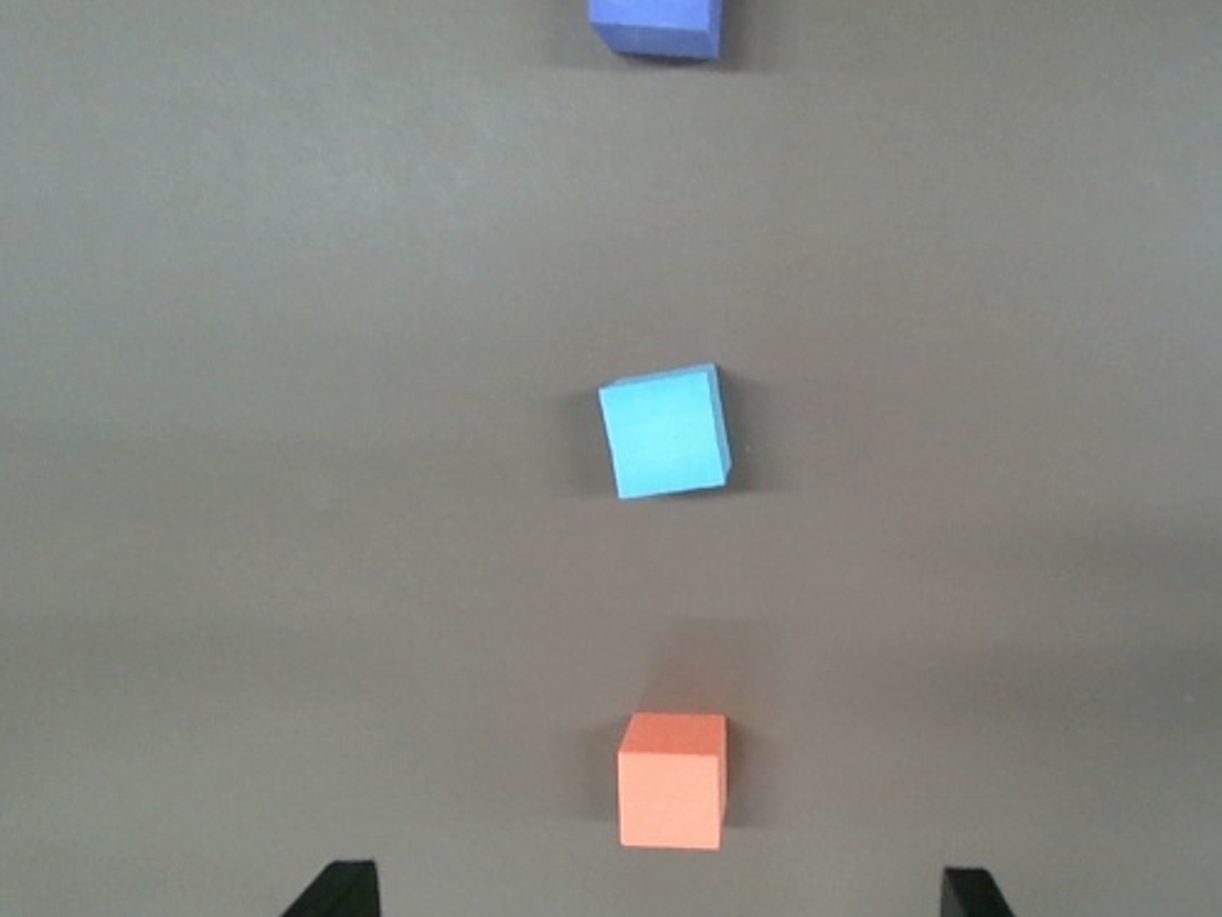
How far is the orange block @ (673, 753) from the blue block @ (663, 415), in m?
0.202
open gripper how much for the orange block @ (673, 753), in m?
0.064
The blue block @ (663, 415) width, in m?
0.064
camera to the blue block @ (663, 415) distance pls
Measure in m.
0.523
